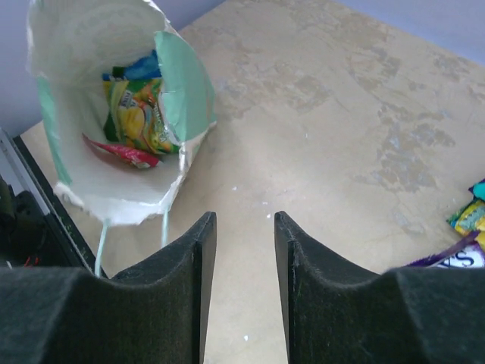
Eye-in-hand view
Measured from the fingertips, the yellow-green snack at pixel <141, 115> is 35.3 cm away.
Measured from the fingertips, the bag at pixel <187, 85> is 21.4 cm away.
